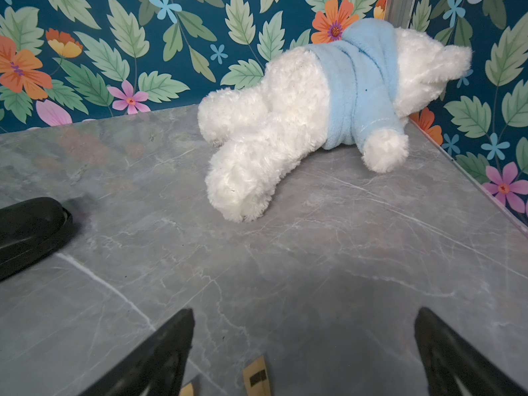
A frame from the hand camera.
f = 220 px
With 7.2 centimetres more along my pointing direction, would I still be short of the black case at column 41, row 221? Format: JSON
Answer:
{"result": true}
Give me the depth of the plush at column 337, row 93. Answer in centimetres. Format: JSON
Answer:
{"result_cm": 21.4}
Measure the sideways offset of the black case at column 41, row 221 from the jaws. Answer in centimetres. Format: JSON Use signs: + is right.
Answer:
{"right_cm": -22.3}
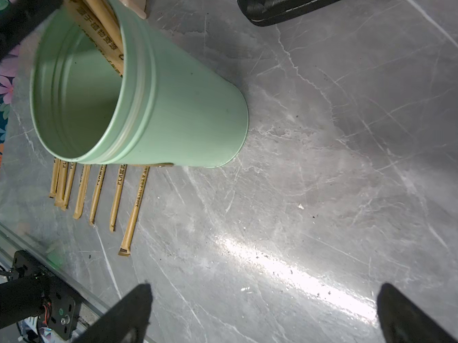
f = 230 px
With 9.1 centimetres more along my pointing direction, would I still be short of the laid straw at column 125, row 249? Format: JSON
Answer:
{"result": true}
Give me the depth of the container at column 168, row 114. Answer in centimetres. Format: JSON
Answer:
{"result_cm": 16.0}
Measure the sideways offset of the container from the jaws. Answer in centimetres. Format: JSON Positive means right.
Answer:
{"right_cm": -6.3}
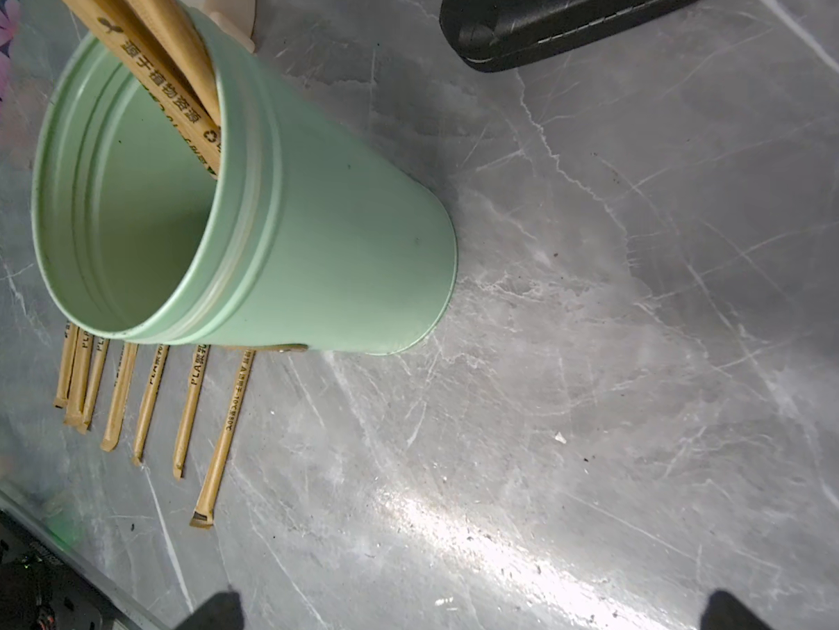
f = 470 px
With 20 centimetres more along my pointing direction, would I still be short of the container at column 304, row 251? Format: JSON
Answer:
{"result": false}
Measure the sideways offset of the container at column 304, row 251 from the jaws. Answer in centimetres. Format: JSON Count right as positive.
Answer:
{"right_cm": -5.5}
